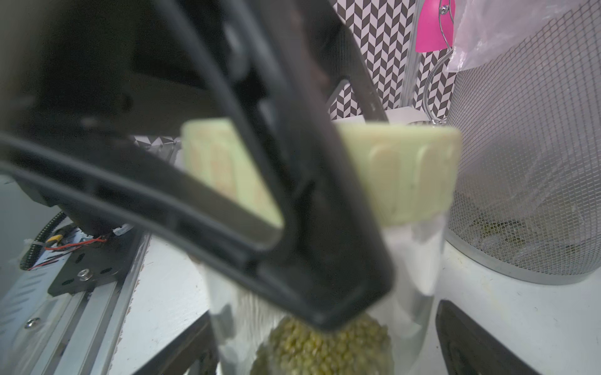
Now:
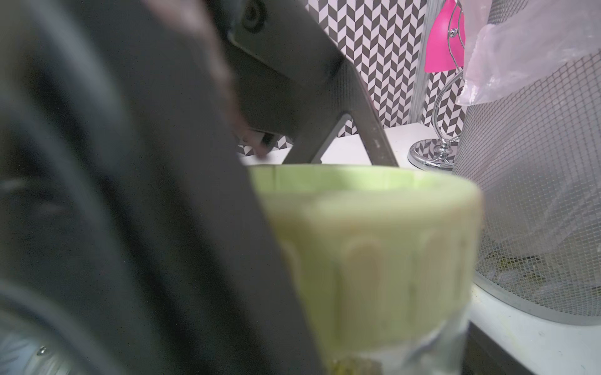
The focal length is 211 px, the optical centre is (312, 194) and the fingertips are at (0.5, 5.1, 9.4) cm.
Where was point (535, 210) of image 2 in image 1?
[516, 174]
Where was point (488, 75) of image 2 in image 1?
[476, 39]
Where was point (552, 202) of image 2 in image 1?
[532, 164]
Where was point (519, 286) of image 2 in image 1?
[501, 249]
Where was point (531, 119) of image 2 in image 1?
[515, 82]
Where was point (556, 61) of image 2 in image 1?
[540, 19]
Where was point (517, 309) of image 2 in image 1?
[499, 273]
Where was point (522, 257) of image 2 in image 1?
[504, 221]
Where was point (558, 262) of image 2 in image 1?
[536, 224]
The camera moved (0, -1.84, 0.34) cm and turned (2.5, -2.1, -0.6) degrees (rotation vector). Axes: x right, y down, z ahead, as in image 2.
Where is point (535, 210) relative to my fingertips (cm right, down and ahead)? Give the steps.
In image 1: (516, 174)
Lens distortion: small
With the camera's turn undone = (516, 174) rotated by (-2.5, 2.1, 0.6) degrees = (531, 185)
Parallax in y = 185 − 210 = -25 px
Pixels from centre = 185 − 194 = -9 px
Depth = (focal length × move down − pixels from centre × move ahead) / parallax = (211 × (-1.84) − (-9) × 0.34) / (-25) = (-388.24 − (-3.06)) / (-25) = -385.18 / (-25) = 15.4 cm
Right of the camera = (x − centre x) × depth / focal length = (535 − 312) × 15.4 / 211 = 16.3 cm
Down from the camera = (y − centre y) × depth / focal length = (210 − 194) × 15.4 / 211 = 1.2 cm
Offset = (right, down, depth) − fingertips = (16.3, 1.2, 15.4) − (0.5, 5.1, 9.4) = (15.8, -3.9, 6.0) cm
Is that point where the fingertips would close? no
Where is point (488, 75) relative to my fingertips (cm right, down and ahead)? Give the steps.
In image 1: (476, 39)
Lens distortion: small, but non-square pixels can throw off triangulation
Depth by eye ≈ 15.1 cm
Right of the camera ≈ 12.6 cm
Down from the camera ≈ -8.1 cm
Offset = (right, down, depth) − fingertips = (12.6, -8.1, 15.1) − (0.5, 5.1, 9.4) = (12.1, -13.2, 5.7) cm
Is that point where the fingertips would close? no
